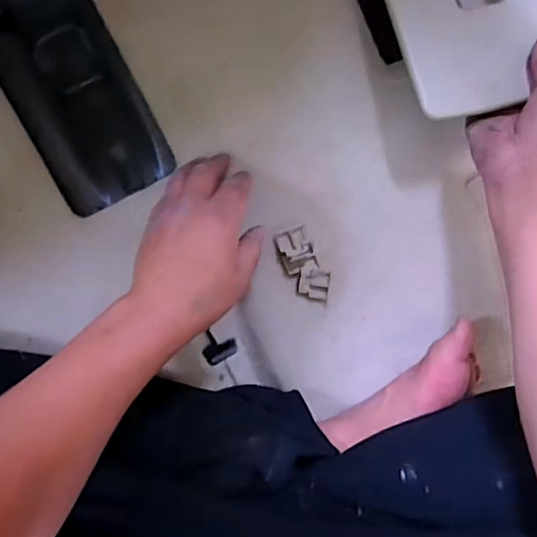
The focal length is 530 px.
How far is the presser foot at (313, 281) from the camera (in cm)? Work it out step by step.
Endpoints: (313, 265), (313, 301)
True size ~ 3.4 cm
Size in pixels = 301 - 265 = 36 px
Depth = focal length * true size / size in pixels = 530 * 3.4 / 36 = 50.1 cm
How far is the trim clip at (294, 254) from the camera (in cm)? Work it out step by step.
Endpoints: (280, 232), (297, 274)
True size ~ 4.3 cm
Size in pixels = sqrt((297 - 280)**2 + (274 - 232)**2) = 45 px
Depth = focal length * true size / size in pixels = 530 * 4.3 / 45 = 50.6 cm
